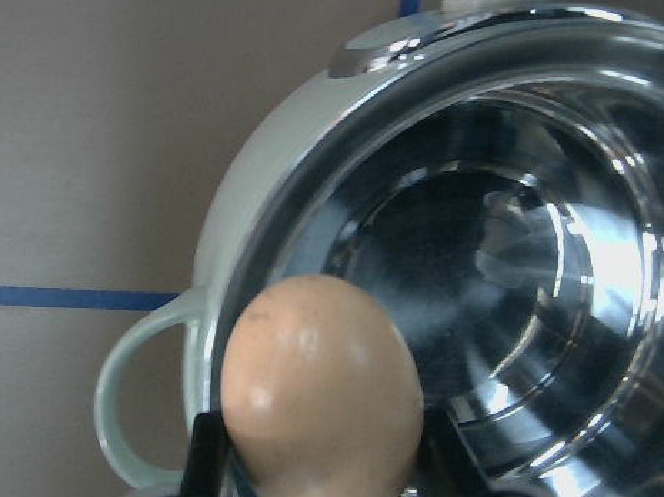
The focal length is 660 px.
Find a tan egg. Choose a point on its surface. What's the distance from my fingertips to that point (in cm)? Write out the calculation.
Where the fingertips would meet: pixel (320, 451), depth ≈ 16.0 cm
Tan egg: pixel (320, 389), depth ≈ 13.3 cm
Forward = object depth - fingertip depth = 13.3 - 16.0 = -2.7 cm
Right of the fingertips ≈ -0.2 cm
Down from the fingertips ≈ -2.2 cm
Distance = √(forward² + right² + down²) = √((-2.7)² + (-0.2)² + (-2.2)²) = 3.5 cm
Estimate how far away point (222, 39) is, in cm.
32.6
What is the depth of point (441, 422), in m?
0.147
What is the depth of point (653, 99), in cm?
23.9
